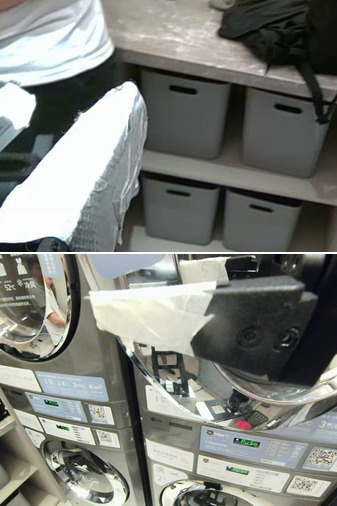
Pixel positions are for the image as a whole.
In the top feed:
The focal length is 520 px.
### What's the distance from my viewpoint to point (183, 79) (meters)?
1.348 meters.

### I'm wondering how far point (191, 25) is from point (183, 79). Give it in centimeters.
13.8 centimeters.

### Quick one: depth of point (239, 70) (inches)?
47.3 inches.

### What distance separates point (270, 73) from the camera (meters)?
1.199 meters.

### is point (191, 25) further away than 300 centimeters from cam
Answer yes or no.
No.

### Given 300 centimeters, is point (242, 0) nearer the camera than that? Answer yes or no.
Yes.

